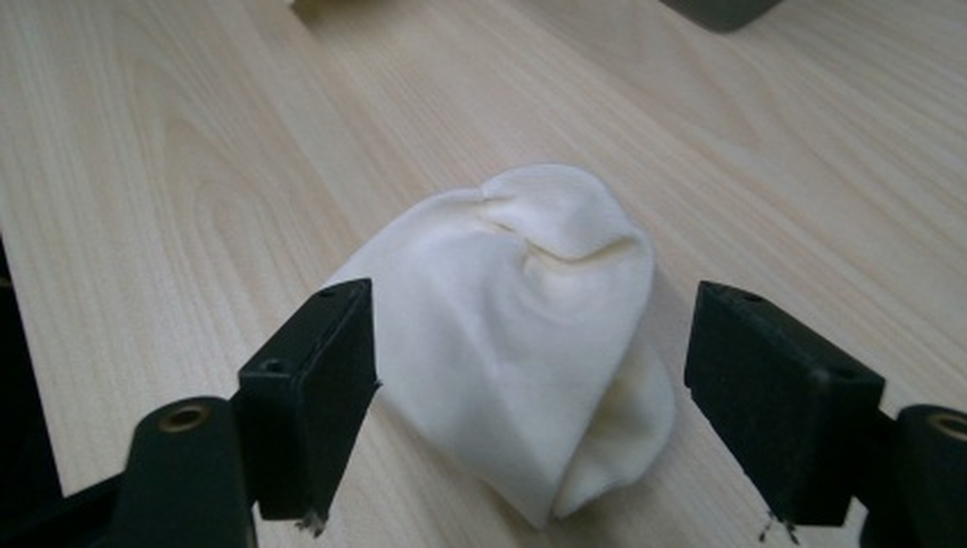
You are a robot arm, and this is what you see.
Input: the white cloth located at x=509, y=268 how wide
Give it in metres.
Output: 0.07 metres
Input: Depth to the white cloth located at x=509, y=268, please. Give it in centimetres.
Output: 13 centimetres
